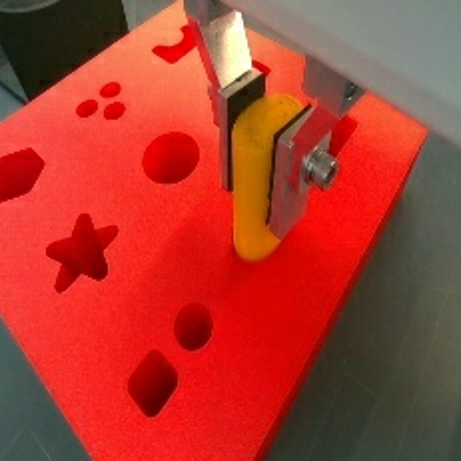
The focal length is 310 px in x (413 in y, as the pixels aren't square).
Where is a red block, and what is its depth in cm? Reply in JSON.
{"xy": [176, 360], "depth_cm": 13.7}
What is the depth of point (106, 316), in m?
0.146
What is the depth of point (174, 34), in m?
0.254
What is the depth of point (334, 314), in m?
0.158
